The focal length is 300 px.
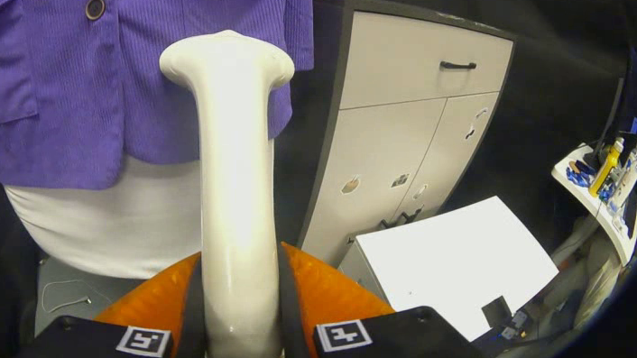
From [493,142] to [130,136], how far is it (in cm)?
143.5

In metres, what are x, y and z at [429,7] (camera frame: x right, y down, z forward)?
(0.564, -0.825, 1.051)

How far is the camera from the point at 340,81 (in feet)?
1.180

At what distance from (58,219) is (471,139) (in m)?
0.856

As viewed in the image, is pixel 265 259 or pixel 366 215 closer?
pixel 265 259

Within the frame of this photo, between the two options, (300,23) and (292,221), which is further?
(292,221)

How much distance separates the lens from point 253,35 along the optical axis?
0.814 feet

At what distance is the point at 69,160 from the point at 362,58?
1.224ft

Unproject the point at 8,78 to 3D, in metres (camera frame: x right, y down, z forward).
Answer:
(-0.284, -0.098, 0.143)

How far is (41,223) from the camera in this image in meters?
0.251

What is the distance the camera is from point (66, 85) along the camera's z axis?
0.180 meters

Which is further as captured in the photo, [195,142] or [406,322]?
[195,142]

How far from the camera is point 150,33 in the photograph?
0.194 meters

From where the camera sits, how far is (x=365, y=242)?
64.4 cm

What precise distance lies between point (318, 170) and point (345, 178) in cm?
7.3

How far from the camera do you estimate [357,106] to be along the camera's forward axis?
406mm

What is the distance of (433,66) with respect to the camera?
426 millimetres
